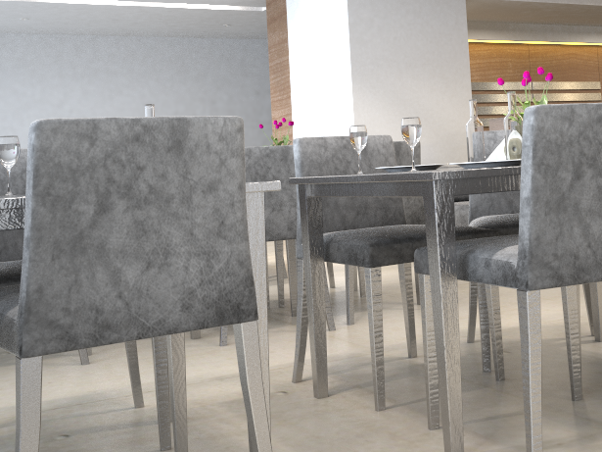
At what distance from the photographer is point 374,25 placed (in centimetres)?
739

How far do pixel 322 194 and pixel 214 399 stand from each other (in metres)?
0.70

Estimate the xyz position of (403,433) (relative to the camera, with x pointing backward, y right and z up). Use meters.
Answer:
(-2.18, 0.25, -0.50)

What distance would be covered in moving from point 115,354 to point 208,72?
8.46 m

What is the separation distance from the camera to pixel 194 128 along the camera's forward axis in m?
1.55

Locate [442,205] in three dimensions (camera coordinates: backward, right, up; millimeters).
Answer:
(-1912, 314, 44)

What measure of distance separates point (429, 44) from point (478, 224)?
5.15m

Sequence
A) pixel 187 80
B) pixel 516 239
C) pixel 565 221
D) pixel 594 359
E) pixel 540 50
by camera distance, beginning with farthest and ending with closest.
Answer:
pixel 187 80 → pixel 540 50 → pixel 594 359 → pixel 516 239 → pixel 565 221

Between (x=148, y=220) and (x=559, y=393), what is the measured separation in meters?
1.40

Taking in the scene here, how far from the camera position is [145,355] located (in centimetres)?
340

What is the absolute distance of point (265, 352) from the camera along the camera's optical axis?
182cm

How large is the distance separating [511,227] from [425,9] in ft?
17.4

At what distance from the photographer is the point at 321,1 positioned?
25.3 ft

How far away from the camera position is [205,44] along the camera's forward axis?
1148 centimetres

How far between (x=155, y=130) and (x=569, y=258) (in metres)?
0.89

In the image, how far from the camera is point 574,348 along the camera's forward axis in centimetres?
232

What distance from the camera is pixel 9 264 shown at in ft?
7.42

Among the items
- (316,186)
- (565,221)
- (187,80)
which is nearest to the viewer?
(565,221)

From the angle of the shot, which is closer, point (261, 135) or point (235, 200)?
point (235, 200)

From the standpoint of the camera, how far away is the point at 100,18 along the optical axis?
32.0 ft

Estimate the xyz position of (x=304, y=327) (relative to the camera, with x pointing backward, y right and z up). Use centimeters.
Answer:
(-277, 1, -31)

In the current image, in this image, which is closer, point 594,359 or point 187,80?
point 594,359
